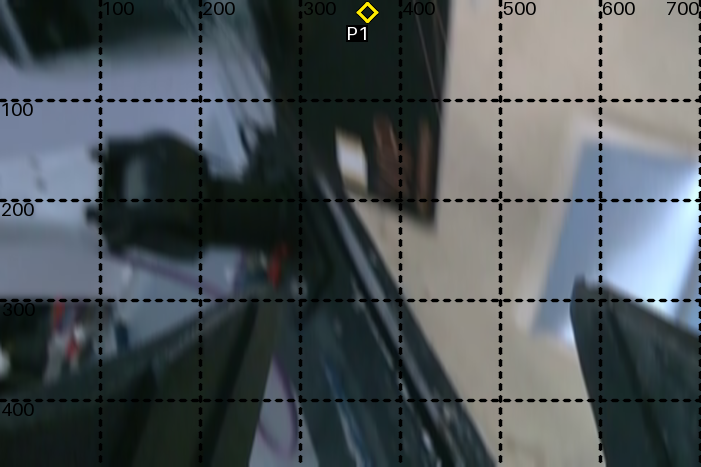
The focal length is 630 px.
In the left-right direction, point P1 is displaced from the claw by 0.014 m to the left.
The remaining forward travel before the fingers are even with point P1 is 0.047 m.
